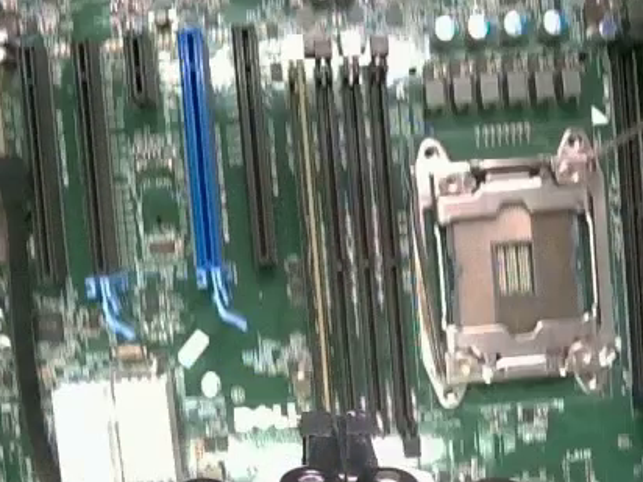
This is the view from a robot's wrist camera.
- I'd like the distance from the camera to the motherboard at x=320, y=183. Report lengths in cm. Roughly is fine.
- It's 24 centimetres away.
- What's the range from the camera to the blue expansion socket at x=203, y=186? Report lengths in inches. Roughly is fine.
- 9 inches.
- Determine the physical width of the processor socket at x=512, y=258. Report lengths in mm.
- Close to 75 millimetres.
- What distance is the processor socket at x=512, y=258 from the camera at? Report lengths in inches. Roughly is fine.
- About 9 inches from the camera.
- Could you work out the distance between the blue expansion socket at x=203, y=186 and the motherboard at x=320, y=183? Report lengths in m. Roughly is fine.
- They're about 0.04 metres apart.
